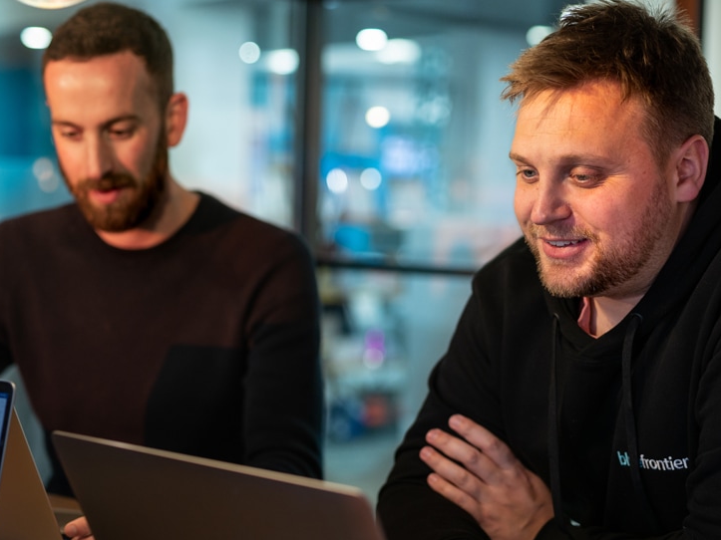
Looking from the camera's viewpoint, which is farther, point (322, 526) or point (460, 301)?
point (460, 301)

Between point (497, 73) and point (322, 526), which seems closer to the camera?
point (322, 526)

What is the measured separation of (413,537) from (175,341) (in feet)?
2.77

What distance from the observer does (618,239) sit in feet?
5.07

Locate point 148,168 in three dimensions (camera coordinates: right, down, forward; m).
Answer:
(-0.42, -0.20, 2.22)

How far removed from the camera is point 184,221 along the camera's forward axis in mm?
2335

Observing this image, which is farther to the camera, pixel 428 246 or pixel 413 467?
pixel 428 246

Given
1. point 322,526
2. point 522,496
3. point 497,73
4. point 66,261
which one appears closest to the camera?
point 322,526

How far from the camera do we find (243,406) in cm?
222

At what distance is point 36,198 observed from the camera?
3.96 m

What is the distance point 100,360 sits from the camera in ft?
7.46

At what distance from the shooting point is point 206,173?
460 cm

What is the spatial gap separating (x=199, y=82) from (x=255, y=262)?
246 cm

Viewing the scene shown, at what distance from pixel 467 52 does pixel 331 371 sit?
147 cm

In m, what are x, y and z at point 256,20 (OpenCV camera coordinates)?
(-0.43, -1.05, 4.72)

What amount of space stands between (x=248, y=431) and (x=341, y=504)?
1.19 meters

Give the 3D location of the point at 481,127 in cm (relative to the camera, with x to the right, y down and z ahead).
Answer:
(47, -56, 433)

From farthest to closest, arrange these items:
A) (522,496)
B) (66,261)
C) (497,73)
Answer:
(497,73) > (66,261) > (522,496)

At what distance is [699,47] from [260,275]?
99cm

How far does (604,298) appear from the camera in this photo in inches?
66.5

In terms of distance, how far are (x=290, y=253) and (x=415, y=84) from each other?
7.85ft

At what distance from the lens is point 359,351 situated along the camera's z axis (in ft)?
15.5

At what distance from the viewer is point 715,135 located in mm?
1681
